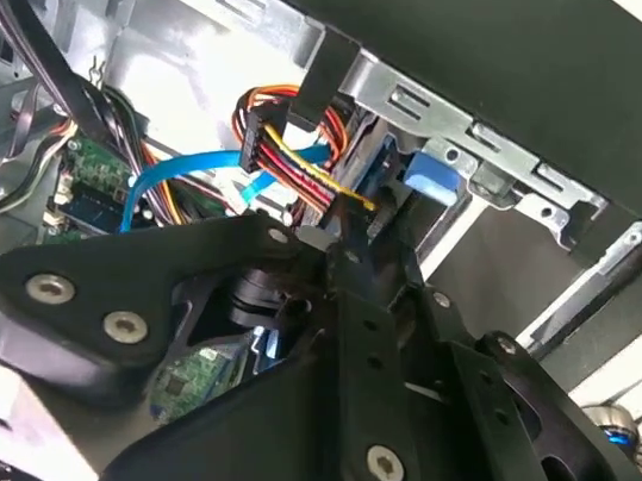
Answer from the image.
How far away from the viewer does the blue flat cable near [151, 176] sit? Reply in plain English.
I'd estimate 16.6 centimetres.

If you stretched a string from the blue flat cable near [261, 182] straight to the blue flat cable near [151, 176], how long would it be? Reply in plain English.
Estimated: 8.5 centimetres.

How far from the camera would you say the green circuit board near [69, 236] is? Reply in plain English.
Roughly 33.8 centimetres from the viewpoint.

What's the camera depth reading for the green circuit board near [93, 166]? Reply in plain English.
The green circuit board near [93, 166] sits about 30.7 centimetres away.

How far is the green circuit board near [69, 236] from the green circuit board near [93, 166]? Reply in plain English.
Approximately 6.4 centimetres.

